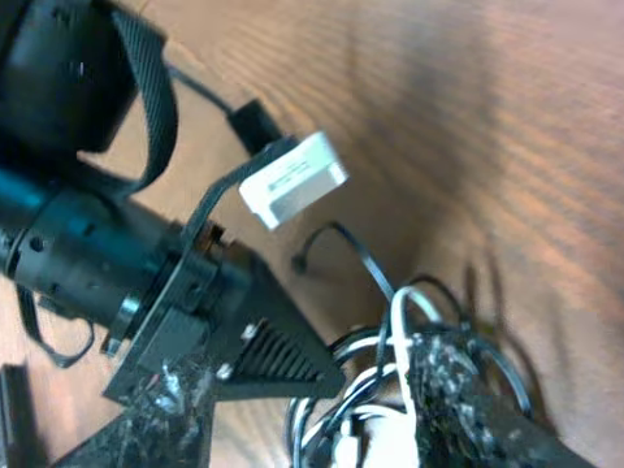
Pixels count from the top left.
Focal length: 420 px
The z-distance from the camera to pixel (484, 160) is 0.250 meters.
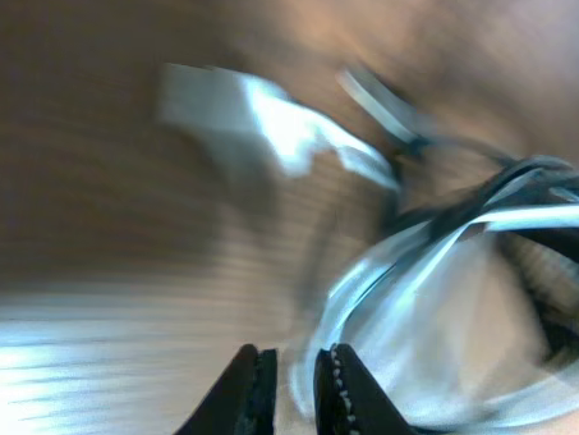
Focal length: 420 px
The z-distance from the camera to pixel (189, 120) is 0.096 meters.
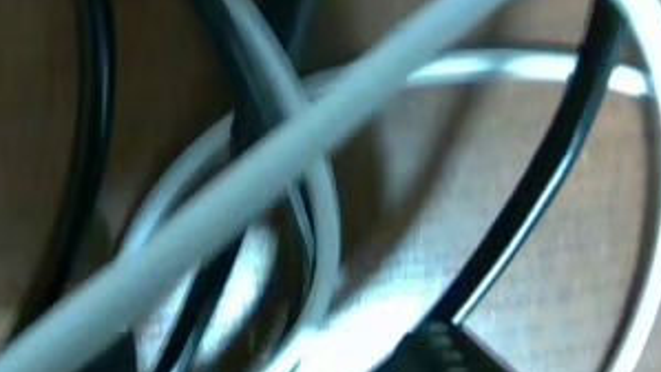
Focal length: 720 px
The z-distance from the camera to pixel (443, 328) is 0.095 meters.
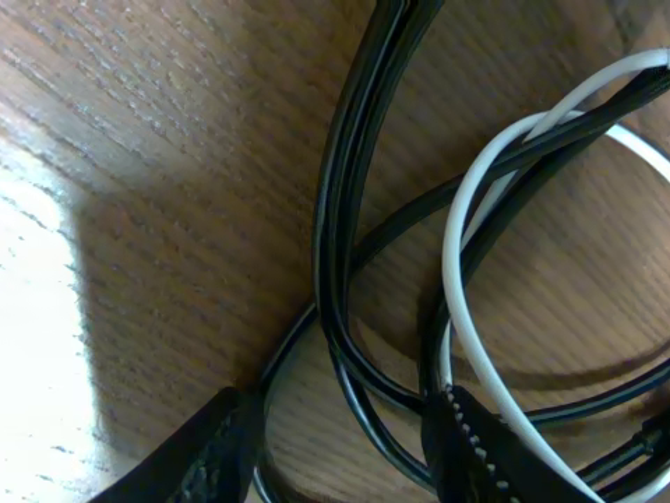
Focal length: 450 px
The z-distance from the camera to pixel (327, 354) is 0.103 meters.
